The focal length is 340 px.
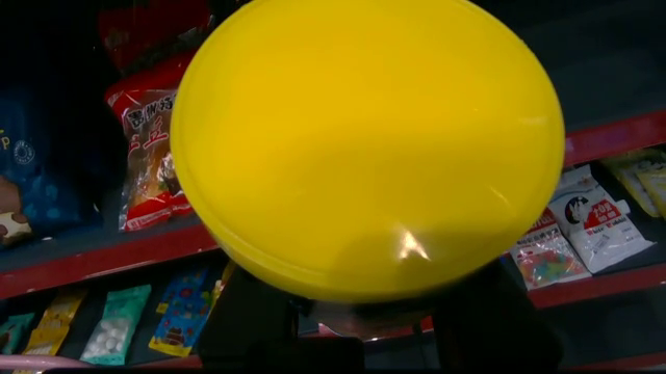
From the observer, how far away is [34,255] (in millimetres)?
534

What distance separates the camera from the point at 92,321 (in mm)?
931

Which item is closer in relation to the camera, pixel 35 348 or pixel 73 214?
pixel 73 214

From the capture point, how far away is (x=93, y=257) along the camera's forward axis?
0.504 meters

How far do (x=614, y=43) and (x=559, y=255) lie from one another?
40.5 centimetres

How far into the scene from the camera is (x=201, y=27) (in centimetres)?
56.7

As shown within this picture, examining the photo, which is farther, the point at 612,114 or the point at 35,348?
the point at 35,348

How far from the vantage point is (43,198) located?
0.540m

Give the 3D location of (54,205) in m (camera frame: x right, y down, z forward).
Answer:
(-0.445, 0.015, 0.541)

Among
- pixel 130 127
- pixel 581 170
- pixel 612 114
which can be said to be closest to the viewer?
pixel 612 114

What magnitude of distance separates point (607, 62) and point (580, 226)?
0.374 meters

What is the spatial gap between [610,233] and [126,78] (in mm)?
969

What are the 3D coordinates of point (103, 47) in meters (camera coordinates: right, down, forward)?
(-0.402, -0.261, 0.592)

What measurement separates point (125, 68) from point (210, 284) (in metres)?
0.554

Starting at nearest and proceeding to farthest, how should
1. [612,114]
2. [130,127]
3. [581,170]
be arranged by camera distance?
[612,114]
[130,127]
[581,170]

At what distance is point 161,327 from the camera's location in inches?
34.40

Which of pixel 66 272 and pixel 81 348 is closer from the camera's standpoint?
pixel 66 272

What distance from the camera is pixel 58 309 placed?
0.963 metres

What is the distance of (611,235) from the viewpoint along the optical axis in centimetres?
69.7

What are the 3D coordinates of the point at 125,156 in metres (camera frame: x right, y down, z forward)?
(-0.416, -0.079, 0.680)

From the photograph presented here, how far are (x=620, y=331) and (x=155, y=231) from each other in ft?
3.924

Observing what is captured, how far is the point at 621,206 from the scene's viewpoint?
2.377 feet

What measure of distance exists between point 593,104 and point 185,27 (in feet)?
2.021
